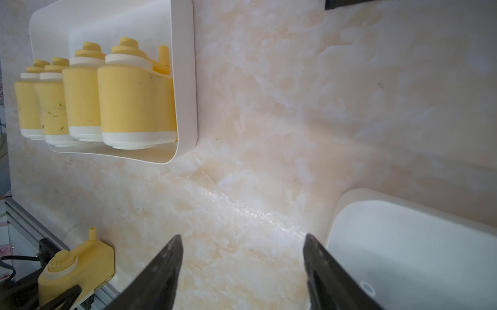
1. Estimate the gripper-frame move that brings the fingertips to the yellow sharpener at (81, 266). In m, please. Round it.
0.24 m left / 0.18 m down / 0.10 m forward
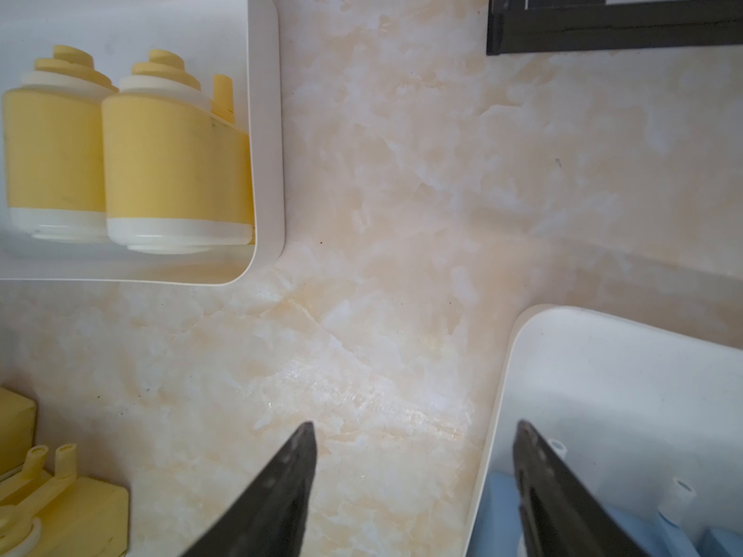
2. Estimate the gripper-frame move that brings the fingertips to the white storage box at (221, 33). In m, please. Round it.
0.13 m left / 0.13 m up / 0.19 m forward
